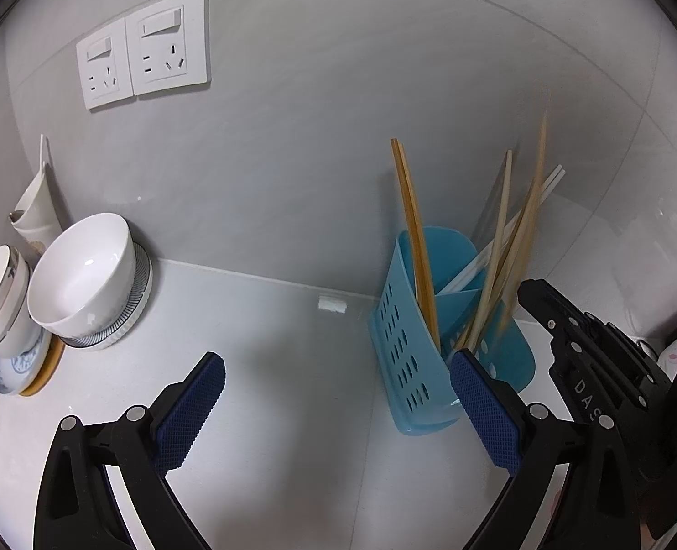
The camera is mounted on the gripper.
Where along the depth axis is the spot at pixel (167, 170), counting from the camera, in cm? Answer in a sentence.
The camera is separated from the spot at pixel (167, 170) by 23.9 centimetres.
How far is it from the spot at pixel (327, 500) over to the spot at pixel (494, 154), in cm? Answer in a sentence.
The distance from the spot at pixel (327, 500) to the spot at pixel (494, 154) is 33.9 centimetres.
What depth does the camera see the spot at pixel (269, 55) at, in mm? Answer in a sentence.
From where the picture was taken, the spot at pixel (269, 55) is about 155 millimetres away.
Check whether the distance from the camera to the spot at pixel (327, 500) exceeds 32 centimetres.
no
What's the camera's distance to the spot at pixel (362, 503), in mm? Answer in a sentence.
From the viewpoint of this photo, the spot at pixel (362, 503) is 200 millimetres away.
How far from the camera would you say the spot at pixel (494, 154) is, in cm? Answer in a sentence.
The z-distance from the camera to the spot at pixel (494, 154) is 19.0 centimetres.
